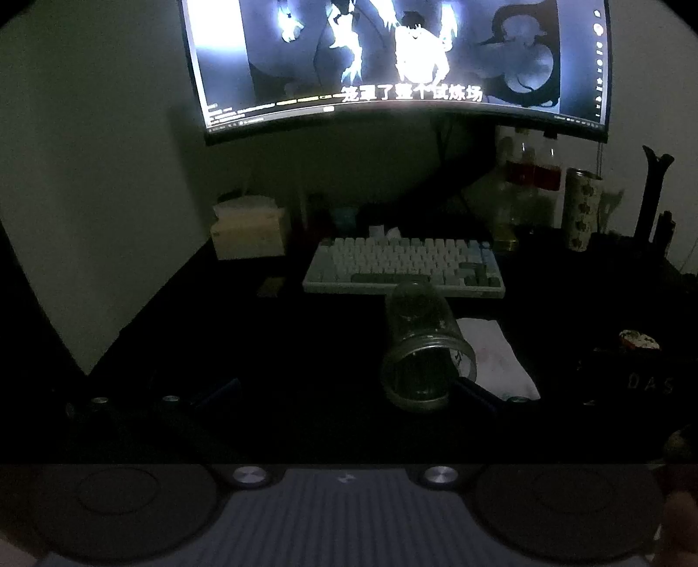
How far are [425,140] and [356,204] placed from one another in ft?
0.697

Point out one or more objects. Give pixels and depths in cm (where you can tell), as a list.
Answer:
- pale box (249, 227): 59.4 cm
- white keyboard (404, 266): 52.5 cm
- clear glass jar (419, 349)
- lit monitor (393, 61): 34.6 cm
- flat white tissue (497, 362): 37.6 cm

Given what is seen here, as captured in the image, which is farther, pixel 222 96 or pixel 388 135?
pixel 388 135

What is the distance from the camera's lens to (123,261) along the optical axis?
890 millimetres

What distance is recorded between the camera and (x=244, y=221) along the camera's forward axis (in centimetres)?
59.8

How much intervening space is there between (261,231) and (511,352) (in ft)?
1.542

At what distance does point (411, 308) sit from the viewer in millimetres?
374

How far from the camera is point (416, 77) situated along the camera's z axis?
0.357 m

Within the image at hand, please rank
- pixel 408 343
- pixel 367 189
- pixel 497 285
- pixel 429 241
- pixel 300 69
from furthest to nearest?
pixel 367 189, pixel 429 241, pixel 497 285, pixel 300 69, pixel 408 343

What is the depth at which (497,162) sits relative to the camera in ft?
2.041

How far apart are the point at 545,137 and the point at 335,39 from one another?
46.5 cm

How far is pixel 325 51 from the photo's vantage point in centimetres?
34.4

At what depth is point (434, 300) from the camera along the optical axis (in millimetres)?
392

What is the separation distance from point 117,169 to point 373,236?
2.467ft

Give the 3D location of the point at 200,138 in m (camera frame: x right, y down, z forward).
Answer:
(-0.364, -0.383, 0.668)

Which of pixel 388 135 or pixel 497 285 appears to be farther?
pixel 388 135

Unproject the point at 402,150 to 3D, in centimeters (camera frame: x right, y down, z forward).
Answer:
(10.5, -31.2, 64.9)

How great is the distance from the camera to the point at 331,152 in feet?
2.199
